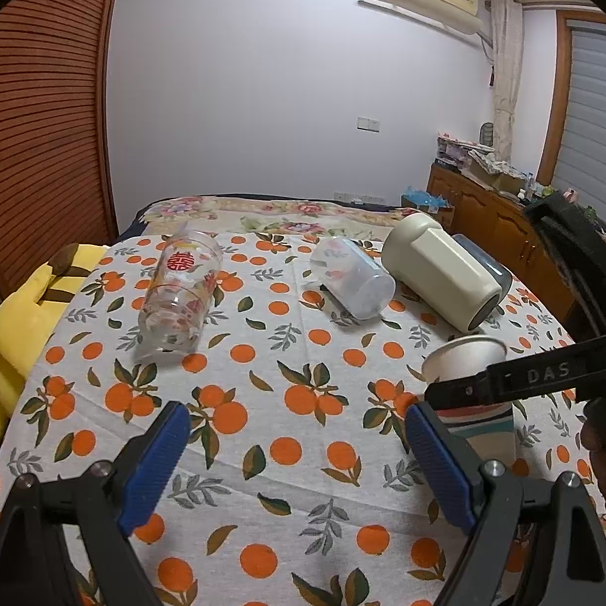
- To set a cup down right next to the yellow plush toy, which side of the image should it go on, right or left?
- left
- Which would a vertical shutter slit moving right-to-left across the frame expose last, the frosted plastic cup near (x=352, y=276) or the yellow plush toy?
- the yellow plush toy
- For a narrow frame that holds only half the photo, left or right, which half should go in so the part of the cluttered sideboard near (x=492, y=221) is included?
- right
